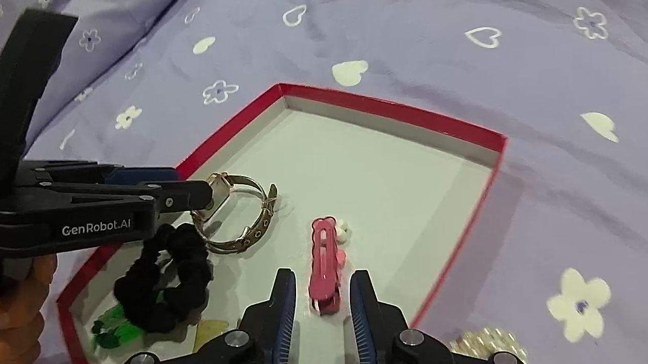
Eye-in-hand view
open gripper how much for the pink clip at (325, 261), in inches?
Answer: 0.7
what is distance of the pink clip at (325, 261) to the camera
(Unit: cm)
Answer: 17.1
